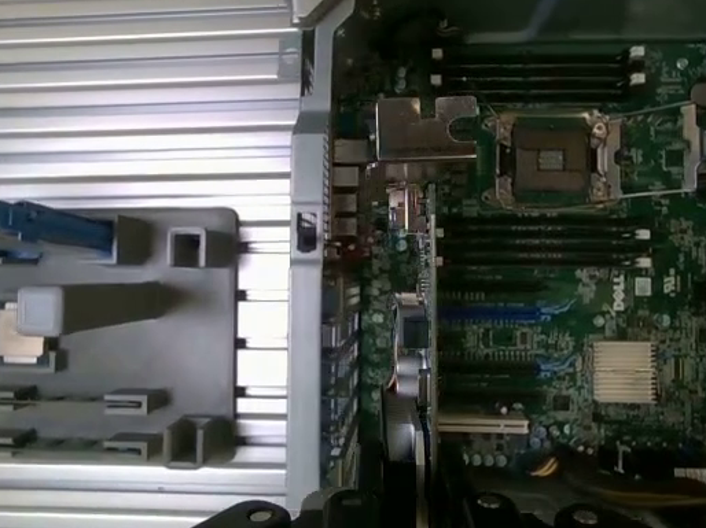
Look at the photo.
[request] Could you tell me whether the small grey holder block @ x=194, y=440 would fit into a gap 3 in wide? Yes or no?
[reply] Yes.
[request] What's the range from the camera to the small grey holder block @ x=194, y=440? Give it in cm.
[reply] 41.6 cm.
